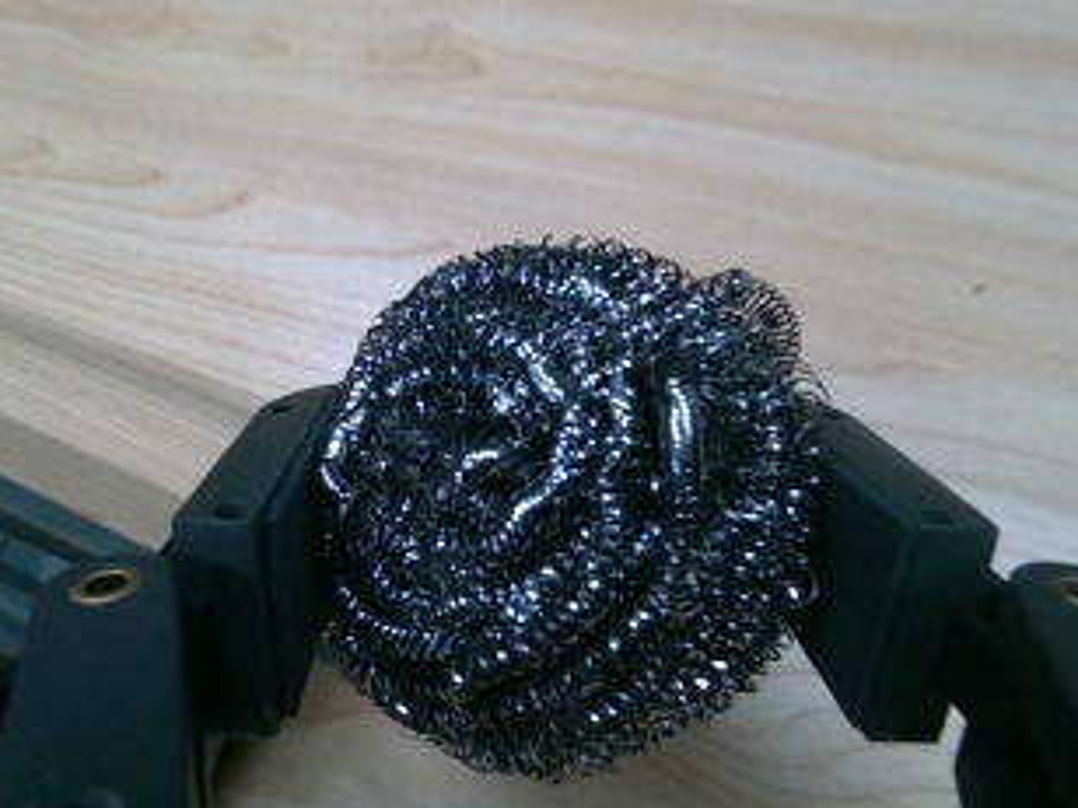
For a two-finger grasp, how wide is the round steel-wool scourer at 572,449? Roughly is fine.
5 cm
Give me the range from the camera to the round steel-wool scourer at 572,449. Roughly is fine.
8 cm
